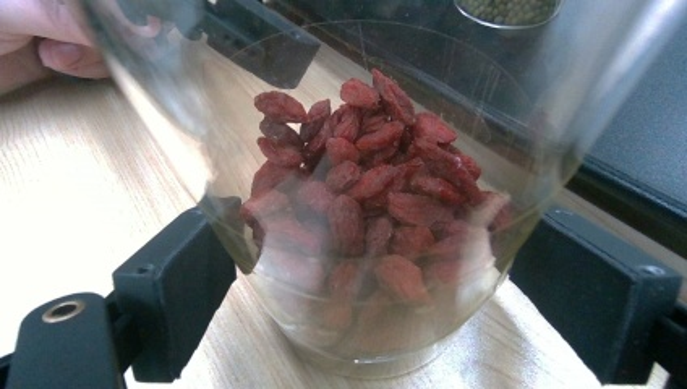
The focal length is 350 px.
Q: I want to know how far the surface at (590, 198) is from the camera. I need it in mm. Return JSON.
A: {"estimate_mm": 113}
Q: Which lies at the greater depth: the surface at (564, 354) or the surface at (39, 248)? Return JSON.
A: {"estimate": "surface at (39, 248)"}
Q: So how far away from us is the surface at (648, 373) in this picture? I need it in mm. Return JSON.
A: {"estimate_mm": 62}
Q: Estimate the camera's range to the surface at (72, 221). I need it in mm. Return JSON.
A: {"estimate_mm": 138}
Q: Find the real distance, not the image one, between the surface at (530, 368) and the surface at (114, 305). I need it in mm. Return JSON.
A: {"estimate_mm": 103}
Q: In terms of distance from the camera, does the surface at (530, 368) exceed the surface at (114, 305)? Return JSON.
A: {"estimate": true}
